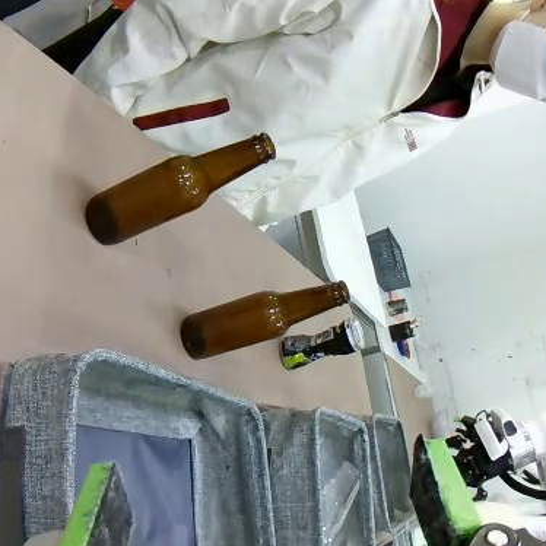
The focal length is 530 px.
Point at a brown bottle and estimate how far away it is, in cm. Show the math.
Position in the image: (172, 187)
Endpoints: (169, 159), (191, 210)
Apparent size = √((191 − 169)² + (210 − 159)²) = 56 px
True size ≈ 5.1 cm
Depth = focal length × true size / apparent size = 530 × 5.1 / 56 = 48.3 cm
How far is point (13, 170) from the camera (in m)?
0.42
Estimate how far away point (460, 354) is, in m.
3.59
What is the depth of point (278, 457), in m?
0.59
